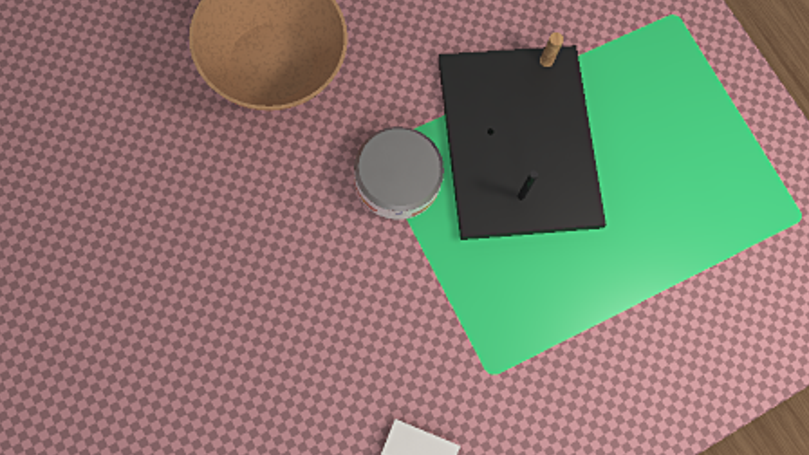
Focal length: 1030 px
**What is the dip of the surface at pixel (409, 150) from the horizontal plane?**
0 deg

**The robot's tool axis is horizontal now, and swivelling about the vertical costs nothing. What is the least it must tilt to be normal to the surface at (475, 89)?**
90 deg

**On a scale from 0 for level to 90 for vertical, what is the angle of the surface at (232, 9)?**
59 deg

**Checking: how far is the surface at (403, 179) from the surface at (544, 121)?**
16.0 cm

